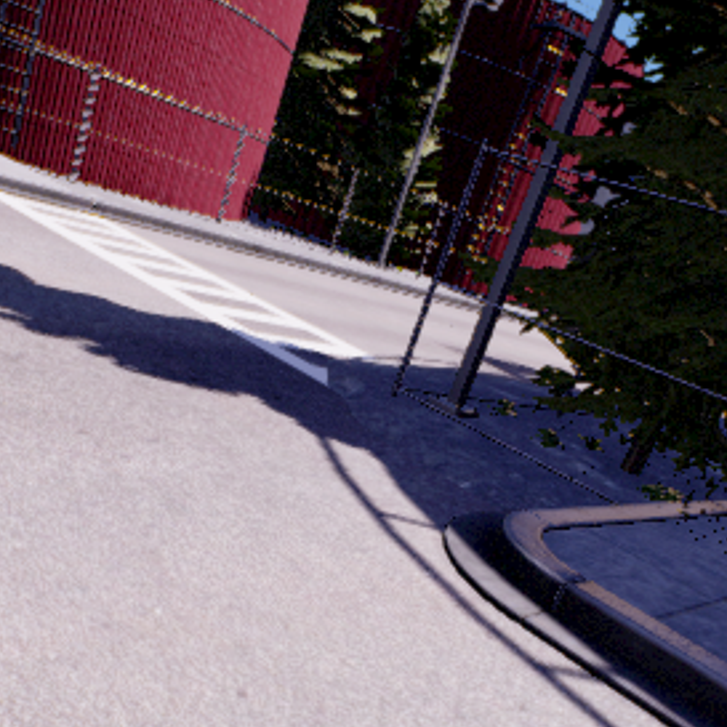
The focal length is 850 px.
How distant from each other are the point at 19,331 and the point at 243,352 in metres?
3.21

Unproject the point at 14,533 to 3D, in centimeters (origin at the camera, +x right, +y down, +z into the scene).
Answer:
(-188, 93, 442)

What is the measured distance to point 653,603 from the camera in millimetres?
6065

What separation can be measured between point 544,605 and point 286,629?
223 cm

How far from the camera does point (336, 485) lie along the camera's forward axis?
7073 millimetres

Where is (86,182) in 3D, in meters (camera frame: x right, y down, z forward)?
(-8.24, -5.14, 26.21)

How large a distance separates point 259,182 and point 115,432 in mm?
30840

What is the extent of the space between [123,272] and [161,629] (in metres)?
10.6

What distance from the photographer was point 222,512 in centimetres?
568

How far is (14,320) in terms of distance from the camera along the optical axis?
870 centimetres

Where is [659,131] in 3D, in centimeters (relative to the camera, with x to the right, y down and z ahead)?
(349, -263, 1090)

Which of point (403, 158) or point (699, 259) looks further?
point (403, 158)

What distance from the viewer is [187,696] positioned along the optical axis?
3.52 meters

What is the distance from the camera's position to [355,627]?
15.4ft

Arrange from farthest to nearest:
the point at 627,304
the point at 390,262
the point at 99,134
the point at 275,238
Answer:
the point at 390,262
the point at 275,238
the point at 99,134
the point at 627,304

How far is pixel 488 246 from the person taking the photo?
41142 mm

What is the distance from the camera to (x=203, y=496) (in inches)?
230

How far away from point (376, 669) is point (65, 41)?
961 inches

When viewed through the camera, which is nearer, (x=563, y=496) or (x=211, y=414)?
(x=211, y=414)

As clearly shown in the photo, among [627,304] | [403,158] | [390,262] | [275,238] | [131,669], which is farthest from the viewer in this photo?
[390,262]

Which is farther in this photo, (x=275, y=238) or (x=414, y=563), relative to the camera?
(x=275, y=238)

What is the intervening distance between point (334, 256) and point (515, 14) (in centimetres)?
1464

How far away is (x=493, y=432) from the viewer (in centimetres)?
1090
